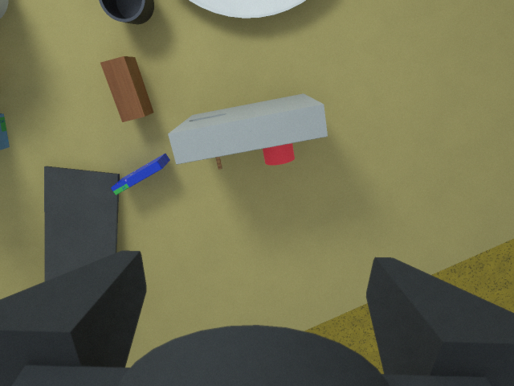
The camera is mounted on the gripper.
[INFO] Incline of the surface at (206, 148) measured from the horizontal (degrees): 0
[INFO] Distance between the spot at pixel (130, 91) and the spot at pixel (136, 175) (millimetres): 97
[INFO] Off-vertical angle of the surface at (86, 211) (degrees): 81
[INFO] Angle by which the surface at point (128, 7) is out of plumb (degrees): 90
